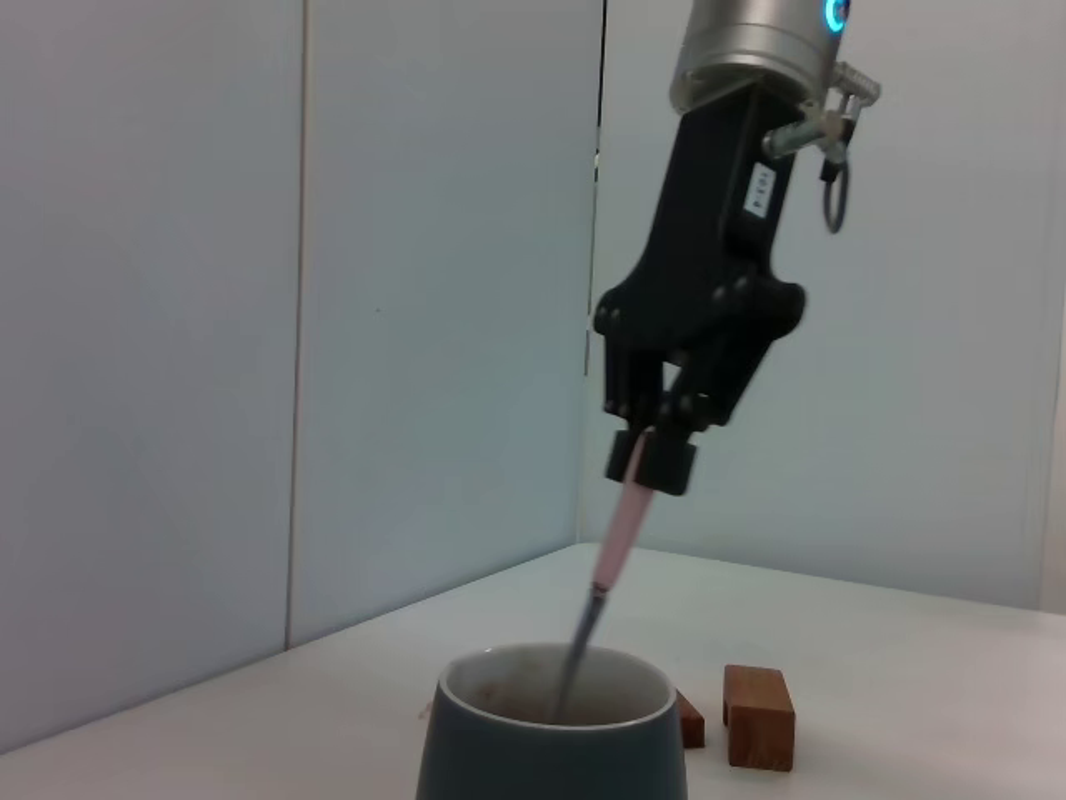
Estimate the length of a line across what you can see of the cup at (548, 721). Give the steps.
Actual span ≈ 7.7 cm
Endpoints: (430, 721), (678, 721)
Span in pixels = 678 − 430 = 248 px
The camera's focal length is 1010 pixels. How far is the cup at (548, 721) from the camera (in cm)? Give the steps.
Depth = focal length × actual span / span in pixels = 1010 × 7.7 / 248 = 31.4 cm
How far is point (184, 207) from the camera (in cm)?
54.2
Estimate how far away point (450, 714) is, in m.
0.312
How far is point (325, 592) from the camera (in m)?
0.665
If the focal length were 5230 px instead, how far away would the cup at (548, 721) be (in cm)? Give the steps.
Depth = focal length × actual span / span in pixels = 5230 × 7.7 / 248 = 162.4 cm
